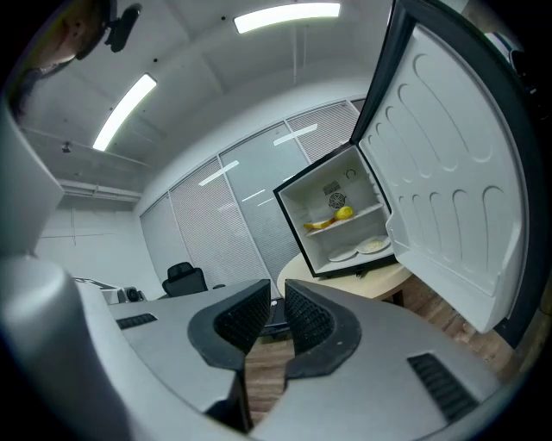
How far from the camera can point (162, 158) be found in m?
1.915

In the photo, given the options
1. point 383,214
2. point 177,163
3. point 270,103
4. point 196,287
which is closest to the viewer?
point 383,214

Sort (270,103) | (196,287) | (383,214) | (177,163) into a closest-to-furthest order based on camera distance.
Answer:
(383,214)
(196,287)
(270,103)
(177,163)

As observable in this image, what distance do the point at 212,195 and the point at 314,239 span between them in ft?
5.341

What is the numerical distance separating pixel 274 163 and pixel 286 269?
1.299m

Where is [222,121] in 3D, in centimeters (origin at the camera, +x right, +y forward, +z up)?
(-88.9, 173.8, 156.8)

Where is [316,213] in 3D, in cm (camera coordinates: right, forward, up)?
(22.1, 71.6, 2.4)

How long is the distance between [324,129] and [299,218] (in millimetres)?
1604

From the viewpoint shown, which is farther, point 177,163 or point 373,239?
point 177,163

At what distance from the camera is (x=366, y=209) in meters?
0.475

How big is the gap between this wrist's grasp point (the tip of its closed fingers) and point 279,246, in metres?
1.517

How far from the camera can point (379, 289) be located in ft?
1.020

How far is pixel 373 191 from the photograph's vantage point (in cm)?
48.4

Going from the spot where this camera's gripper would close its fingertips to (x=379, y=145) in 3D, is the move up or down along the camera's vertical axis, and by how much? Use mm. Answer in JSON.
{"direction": "up", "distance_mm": 231}

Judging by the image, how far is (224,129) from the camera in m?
1.729

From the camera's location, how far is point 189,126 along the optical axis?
182.4cm

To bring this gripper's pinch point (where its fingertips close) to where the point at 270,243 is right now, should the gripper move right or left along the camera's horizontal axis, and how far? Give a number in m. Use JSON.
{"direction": "left", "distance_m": 0.075}

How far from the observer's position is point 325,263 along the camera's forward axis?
580 mm

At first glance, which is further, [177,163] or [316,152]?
[177,163]

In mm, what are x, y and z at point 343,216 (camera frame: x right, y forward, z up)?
(268, 489, 3)

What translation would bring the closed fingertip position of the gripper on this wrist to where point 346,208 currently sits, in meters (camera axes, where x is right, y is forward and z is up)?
(0.277, 0.366, 0.087)

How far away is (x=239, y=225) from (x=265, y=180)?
675 millimetres

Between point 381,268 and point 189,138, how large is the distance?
2.877m

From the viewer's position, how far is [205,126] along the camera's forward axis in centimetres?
177.9

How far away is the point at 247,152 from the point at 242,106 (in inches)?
35.44

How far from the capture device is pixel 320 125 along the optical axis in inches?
60.56

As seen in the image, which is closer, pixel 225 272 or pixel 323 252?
pixel 323 252
